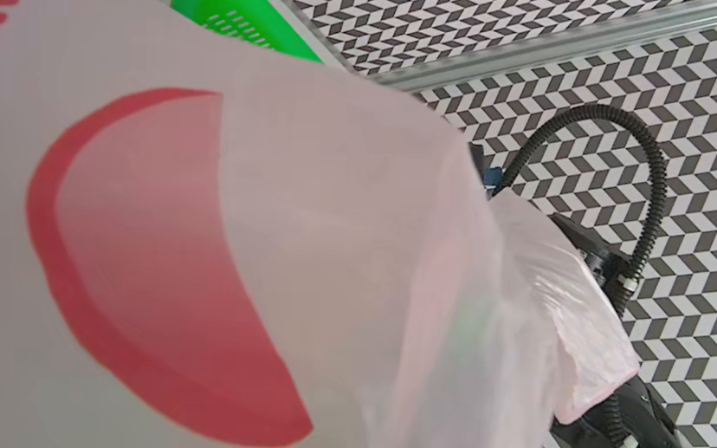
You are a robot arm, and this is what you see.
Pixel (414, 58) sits 89.1 centimetres from the camera.
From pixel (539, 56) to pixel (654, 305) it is 36.3 centimetres.
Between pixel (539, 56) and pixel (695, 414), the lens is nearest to pixel (695, 414).
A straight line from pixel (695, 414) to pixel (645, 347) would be 9.0 centimetres long.
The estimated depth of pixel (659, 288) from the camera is 77.2 centimetres.
